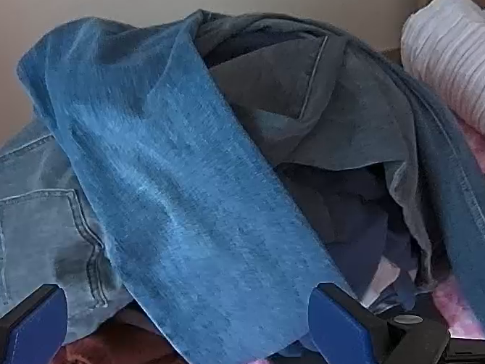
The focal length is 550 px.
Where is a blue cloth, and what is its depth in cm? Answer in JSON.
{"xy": [141, 182], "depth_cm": 47.0}
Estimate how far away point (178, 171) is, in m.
0.456
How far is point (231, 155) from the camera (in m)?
0.440
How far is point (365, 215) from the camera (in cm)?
49.7
